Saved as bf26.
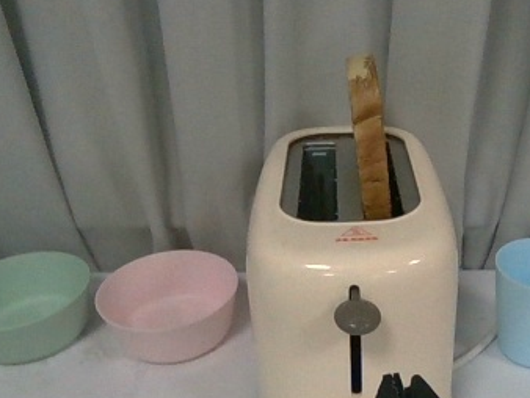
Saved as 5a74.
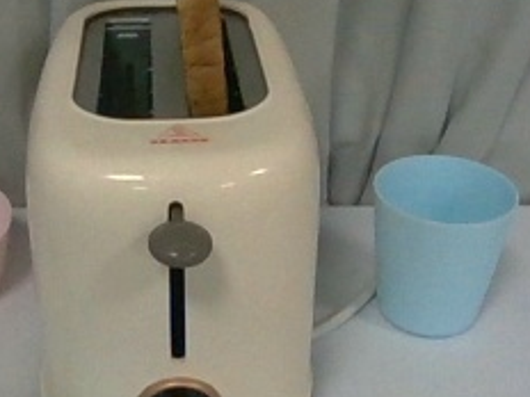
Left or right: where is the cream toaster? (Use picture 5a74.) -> left
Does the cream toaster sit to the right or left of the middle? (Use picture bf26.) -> right
